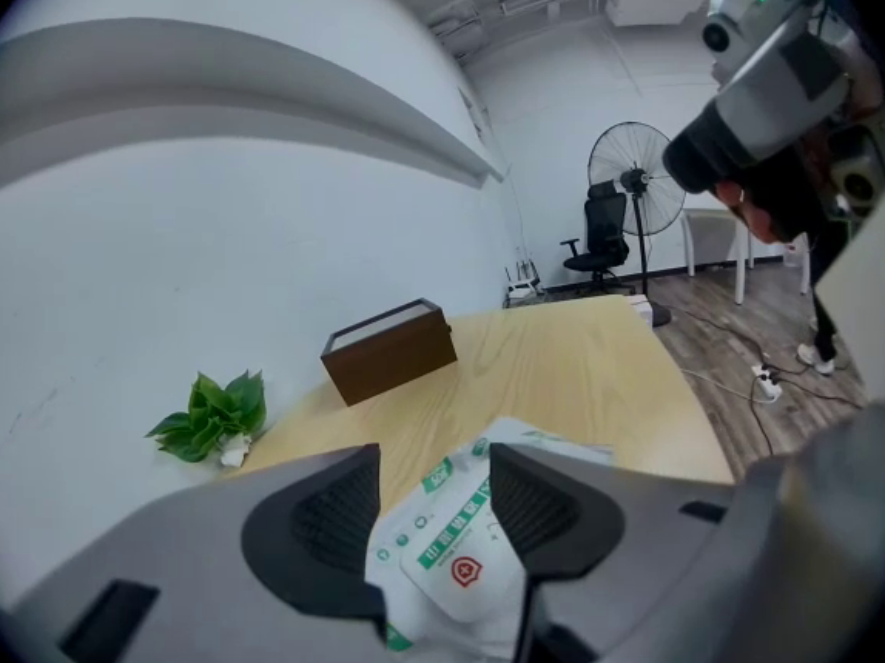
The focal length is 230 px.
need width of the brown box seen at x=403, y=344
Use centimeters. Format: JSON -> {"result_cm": 19.9}
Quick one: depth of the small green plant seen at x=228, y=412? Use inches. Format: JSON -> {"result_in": 11.2}
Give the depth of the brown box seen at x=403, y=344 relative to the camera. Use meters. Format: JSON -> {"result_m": 0.365}
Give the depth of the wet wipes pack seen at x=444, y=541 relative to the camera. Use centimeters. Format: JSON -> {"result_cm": 10.5}
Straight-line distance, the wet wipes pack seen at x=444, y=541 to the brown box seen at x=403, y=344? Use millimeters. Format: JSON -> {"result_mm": 283}
